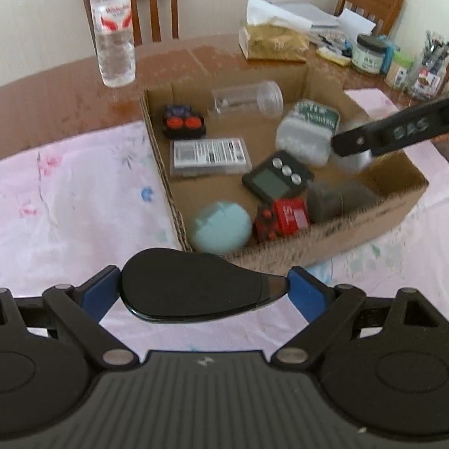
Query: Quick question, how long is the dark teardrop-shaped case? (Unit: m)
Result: 0.078 metres.
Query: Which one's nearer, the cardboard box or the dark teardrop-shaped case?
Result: The dark teardrop-shaped case.
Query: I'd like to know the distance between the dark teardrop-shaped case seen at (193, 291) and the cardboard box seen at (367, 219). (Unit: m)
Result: 0.174 metres.
